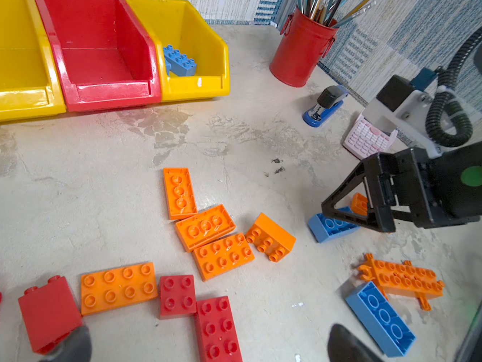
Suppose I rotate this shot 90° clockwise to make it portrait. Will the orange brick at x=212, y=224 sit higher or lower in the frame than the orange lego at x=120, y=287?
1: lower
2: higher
1

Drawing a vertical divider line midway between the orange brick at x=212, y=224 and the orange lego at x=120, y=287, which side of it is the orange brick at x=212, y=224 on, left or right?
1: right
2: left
1

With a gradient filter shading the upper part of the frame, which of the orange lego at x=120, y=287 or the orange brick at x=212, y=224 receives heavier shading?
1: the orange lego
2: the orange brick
2

